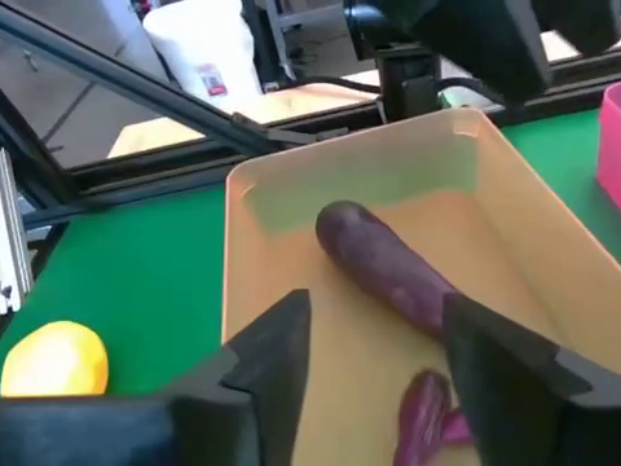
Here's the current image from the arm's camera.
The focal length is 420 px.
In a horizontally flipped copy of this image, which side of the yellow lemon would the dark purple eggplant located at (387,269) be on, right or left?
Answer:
left
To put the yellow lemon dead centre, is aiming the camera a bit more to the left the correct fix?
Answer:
yes
